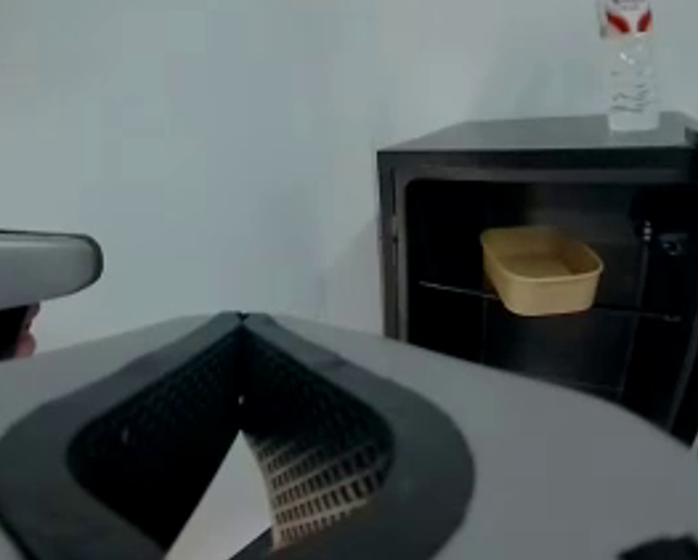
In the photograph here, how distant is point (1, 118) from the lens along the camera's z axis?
14.01 inches

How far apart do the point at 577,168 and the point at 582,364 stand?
49.1 centimetres

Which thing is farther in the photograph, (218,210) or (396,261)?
(218,210)

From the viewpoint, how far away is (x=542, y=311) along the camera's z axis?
1.453ft

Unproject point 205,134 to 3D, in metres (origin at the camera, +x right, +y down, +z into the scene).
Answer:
(-0.243, -0.242, 0.624)

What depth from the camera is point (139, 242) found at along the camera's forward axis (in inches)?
22.79

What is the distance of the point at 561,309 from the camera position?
0.441 metres

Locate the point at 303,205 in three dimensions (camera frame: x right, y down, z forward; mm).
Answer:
(-96, -160, 876)

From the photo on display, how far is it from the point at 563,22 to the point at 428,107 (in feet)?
0.976

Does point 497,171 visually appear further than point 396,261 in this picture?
No

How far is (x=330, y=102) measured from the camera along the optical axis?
80.2cm

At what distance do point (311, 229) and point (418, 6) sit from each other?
0.531 m

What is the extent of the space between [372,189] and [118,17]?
1.925 feet

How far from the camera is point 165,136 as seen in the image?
563 millimetres

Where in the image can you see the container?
[542,269]

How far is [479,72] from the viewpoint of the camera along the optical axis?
2.237ft

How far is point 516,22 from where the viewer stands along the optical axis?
0.607 m

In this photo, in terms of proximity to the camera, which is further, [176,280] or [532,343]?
[532,343]
